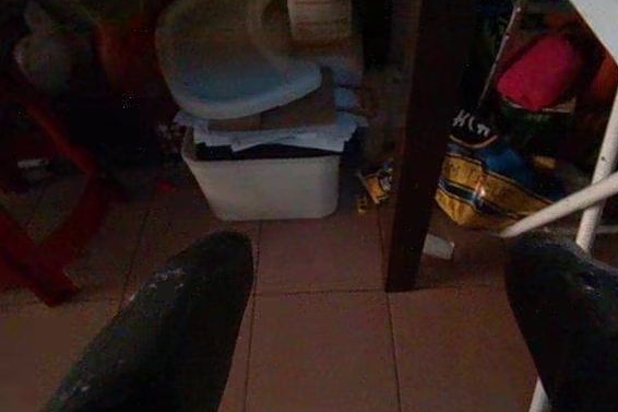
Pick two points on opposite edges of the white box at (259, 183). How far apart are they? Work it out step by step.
Actual size ≈ 28.7 cm
Opposite edges: (192, 172), (336, 197)
Apparent size = √((336 - 192)² + (197 - 172)²) = 146 px
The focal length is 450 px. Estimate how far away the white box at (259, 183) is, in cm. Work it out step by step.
Distance = focal length × actual size / apparent size = 450 × 28.7 / 146 = 88.5 cm
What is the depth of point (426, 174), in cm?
63.4
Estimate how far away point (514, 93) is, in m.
0.882
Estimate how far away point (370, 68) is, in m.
1.038
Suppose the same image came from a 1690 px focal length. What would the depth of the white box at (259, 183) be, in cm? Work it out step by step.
Distance = focal length × actual size / apparent size = 1690 × 28.7 / 146 = 332.2 cm
